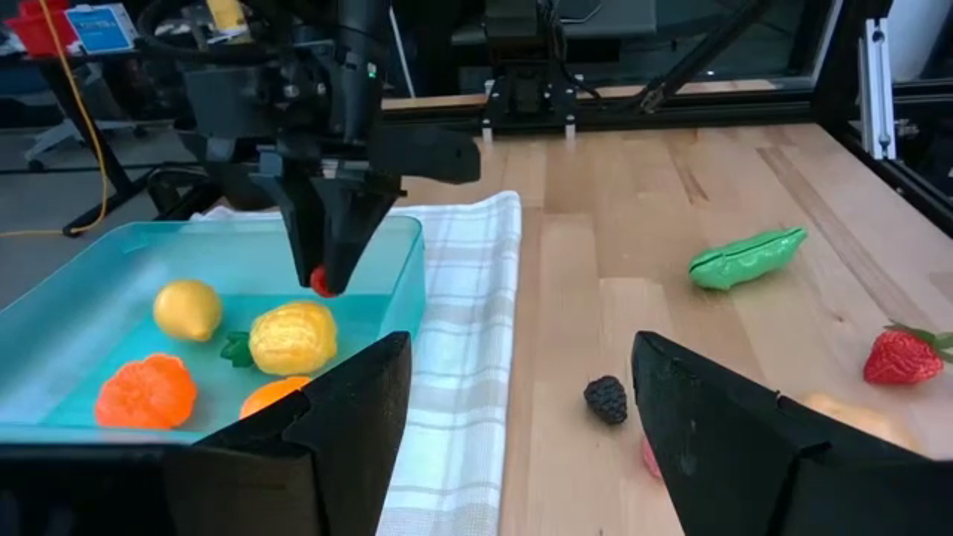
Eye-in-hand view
**Question:** Nudging the lemon so it sits further from the image's vertical centre line means moving it which way, right or left?
**Answer:** left

**Question:** Is the strip of image to the left of the tupperware wider than the strip to its right?
**Answer:** no

**Question:** To slide the lemon to the nearest side edge of the photo, which way should it move, right or left?
**Answer:** left

